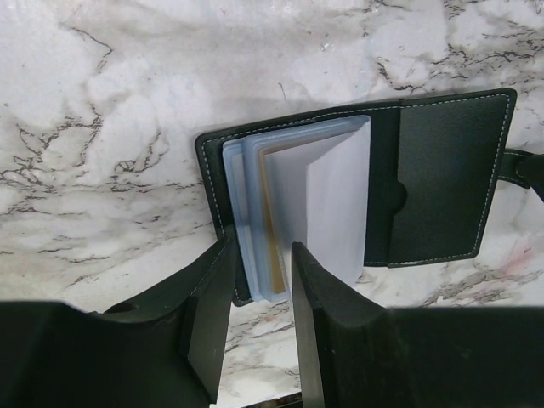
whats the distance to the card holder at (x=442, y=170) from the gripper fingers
about 4.2 inches
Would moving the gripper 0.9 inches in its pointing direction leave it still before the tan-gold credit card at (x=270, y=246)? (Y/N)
N
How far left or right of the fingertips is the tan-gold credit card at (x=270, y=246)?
right 0.2 inches
